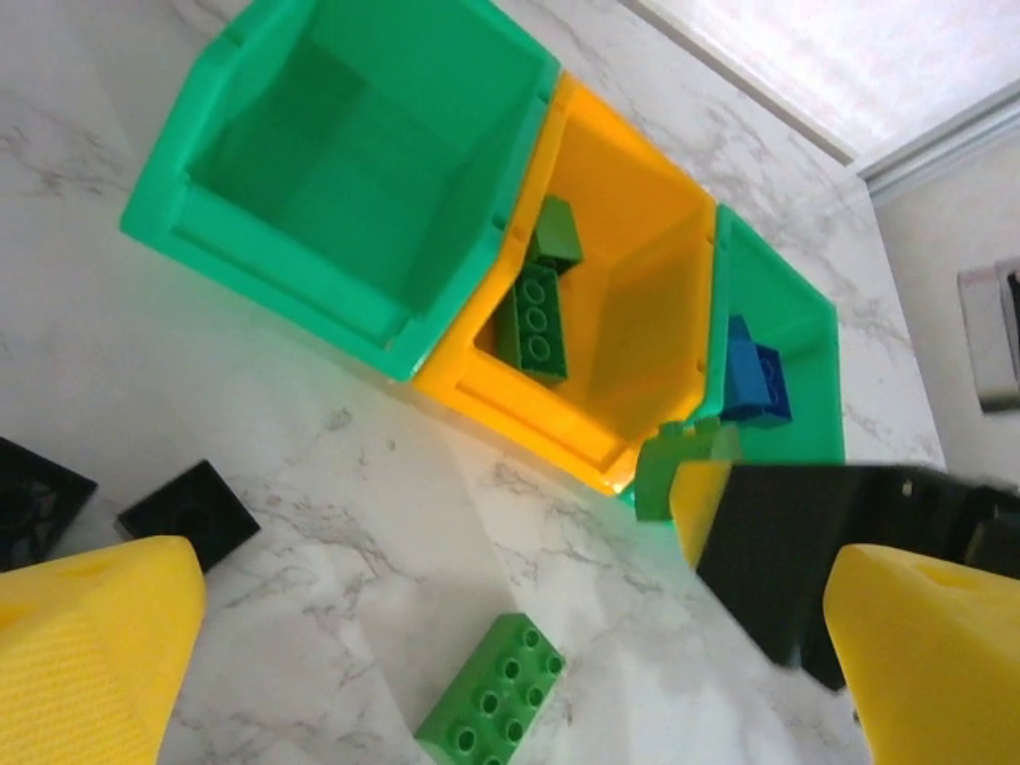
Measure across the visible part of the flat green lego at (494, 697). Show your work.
Actual size ≈ 3.5 cm
Opposite edges: (459, 673), (531, 723)
Apparent size = sqrt((531 - 459)^2 + (723 - 673)^2) = 88 px
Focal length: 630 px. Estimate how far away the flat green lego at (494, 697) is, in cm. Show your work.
Distance = focal length * actual size / apparent size = 630 * 3.5 / 88 = 25.1 cm
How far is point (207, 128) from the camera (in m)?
0.220
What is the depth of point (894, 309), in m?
0.692
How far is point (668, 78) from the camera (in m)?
0.554
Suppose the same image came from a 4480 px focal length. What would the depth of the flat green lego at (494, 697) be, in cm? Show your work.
Distance = focal length * actual size / apparent size = 4480 * 3.5 / 88 = 178.2 cm
